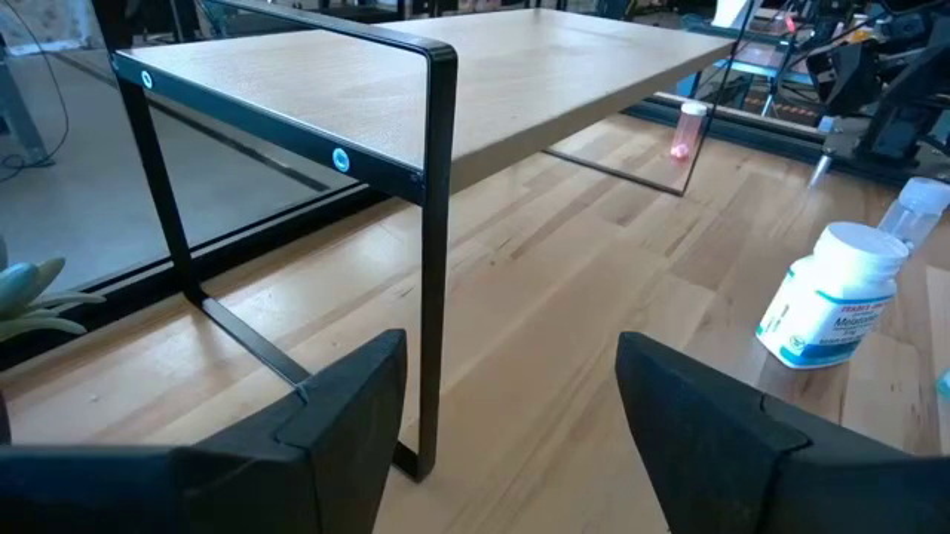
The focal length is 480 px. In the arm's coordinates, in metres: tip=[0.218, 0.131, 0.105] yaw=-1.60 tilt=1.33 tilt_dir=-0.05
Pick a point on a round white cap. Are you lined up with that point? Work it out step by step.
Round white cap: pixel (925, 193)
Going straight down, the gripper lands: below the picture
Gap right in the picture ~ 0.190 m
Gap up in the picture ~ 0.117 m
Picture right, in the arm's axes = (cos(yaw), sin(yaw)) = (cos(-1.60), sin(-1.60)) = (-0.029, -1.000)
Picture up, in the arm's axes = (-sin(yaw), cos(yaw)) = (1.000, -0.029)
Move = gap right * picture right + gap up * picture up = 0.190 * (-0.029, -1.000) + 0.117 * (1.000, -0.029) = (0.111, -0.193) m
Target = tip + move = (0.218, 0.131) + (0.111, -0.193) = (0.329, -0.062) m
Length of the move = sqrt(0.111**2 + (-0.193)**2) = 0.223 m
Lined up (within 0.02 m)? 0.223 >= 0.02, so no
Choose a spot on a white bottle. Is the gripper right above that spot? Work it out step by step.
White bottle: pixel (839, 287)
Going straight down, the gripper lands: below the picture
Gap right in the picture ~ 0.188 m
Gap up in the picture ~ 0.130 m
Picture right, in the arm's axes = (cos(yaw), sin(yaw)) = (cos(-1.60), sin(-1.60)) = (-0.029, -1.000)
Picture up, in the arm's axes = (-sin(yaw), cos(yaw)) = (1.000, -0.029)
Move = gap right * picture right + gap up * picture up = 0.188 * (-0.029, -1.000) + 0.130 * (1.000, -0.029) = (0.125, -0.192) m
Target = tip + move = (0.218, 0.131) + (0.125, -0.192) = (0.343, -0.061) m
Length of the move = sqrt(0.125**2 + (-0.192)**2) = 0.229 m
Lined up (within 0.02 m)? 0.229 >= 0.02, so no
